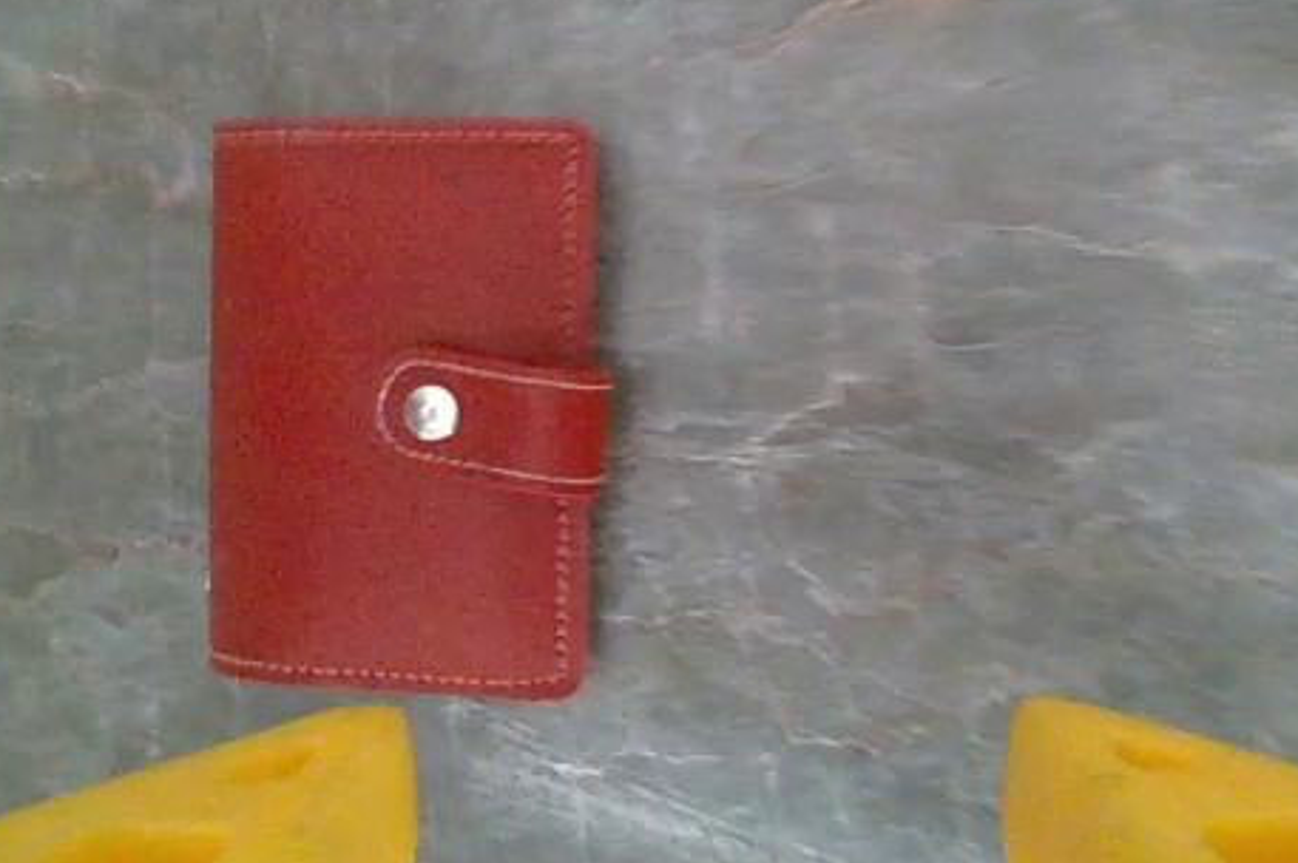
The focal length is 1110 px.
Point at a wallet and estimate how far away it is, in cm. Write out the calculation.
Location: (410, 393)
Edges: (407, 687), (412, 122)
Apparent span = sqrt((412 - 407)^2 + (687 - 122)^2) = 565 px
Real span: about 10.3 cm
Distance = focal length * real span / apparent span = 1110 * 10.3 / 565 = 20.2 cm
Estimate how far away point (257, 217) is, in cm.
20.6
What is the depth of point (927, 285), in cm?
19.0
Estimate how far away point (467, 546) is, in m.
0.199
